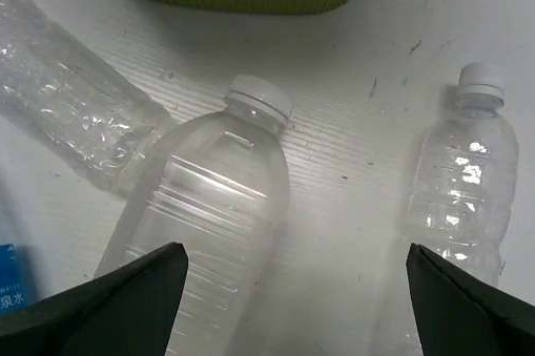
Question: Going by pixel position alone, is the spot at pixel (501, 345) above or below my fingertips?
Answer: Below

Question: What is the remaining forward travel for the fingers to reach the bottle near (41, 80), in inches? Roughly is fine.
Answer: 6

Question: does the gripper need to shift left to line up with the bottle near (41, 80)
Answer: Yes

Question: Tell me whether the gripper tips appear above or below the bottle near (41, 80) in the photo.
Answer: Below

